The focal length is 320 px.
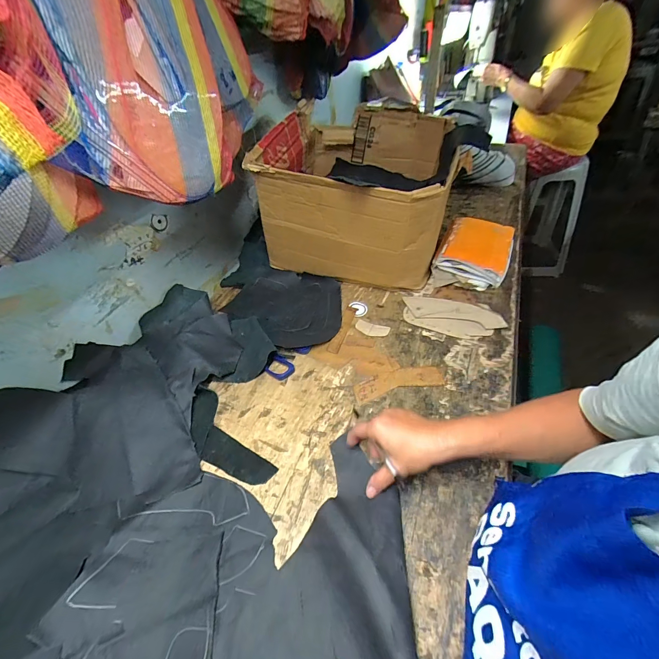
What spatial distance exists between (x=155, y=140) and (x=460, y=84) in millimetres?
1710

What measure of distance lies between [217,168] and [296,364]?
12.90 inches

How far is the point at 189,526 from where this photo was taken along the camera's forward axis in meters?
0.389

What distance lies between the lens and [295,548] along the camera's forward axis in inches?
14.30

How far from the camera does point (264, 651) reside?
306mm

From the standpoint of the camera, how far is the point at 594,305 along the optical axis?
158.4cm

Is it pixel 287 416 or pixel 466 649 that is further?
pixel 287 416

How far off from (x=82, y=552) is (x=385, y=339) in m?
0.499

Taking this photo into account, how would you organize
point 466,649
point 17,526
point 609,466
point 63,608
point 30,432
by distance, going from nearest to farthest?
point 609,466 → point 466,649 → point 63,608 → point 17,526 → point 30,432

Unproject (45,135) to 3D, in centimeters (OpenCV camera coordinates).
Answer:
(-20.4, -14.0, 22.9)

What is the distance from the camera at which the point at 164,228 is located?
58.7cm

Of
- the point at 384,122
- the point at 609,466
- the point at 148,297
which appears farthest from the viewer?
the point at 384,122

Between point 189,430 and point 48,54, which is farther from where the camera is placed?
point 189,430

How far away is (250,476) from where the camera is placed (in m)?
0.427

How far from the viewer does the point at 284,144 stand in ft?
2.248

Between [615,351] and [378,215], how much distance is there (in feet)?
5.024

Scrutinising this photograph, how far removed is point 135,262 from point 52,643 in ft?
1.609

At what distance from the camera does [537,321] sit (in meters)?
1.606

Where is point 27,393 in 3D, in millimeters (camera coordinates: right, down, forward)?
(-419, 88, 442)

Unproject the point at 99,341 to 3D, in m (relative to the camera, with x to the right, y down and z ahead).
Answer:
(-0.380, 0.020, 0.525)

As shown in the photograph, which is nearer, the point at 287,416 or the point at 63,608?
the point at 63,608

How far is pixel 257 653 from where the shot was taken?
0.306 meters

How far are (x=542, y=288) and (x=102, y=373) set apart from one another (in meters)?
1.909
